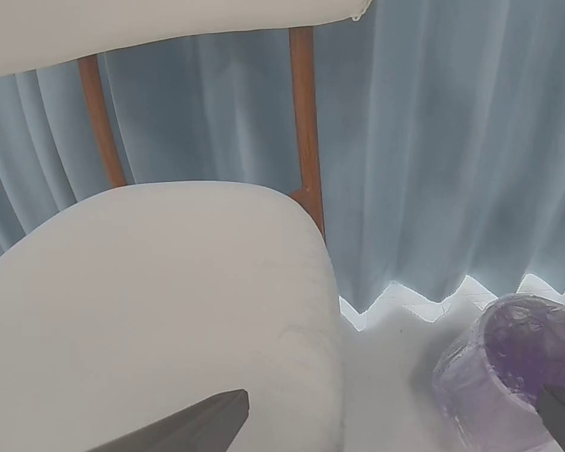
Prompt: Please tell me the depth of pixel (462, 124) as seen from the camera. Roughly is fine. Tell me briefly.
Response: It's about 47 centimeters away.

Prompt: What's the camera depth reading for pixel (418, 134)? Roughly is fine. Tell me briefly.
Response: About 56 centimeters from the camera.

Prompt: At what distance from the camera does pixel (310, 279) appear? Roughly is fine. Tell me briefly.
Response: Approximately 23 centimeters.

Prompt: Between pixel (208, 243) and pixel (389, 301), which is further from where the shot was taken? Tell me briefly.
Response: Pixel (389, 301), by depth.

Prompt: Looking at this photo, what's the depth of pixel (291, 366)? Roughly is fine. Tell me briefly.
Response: Looks like 17 centimeters.

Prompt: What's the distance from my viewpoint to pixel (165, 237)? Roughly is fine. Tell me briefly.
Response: Depth: 30 centimeters.

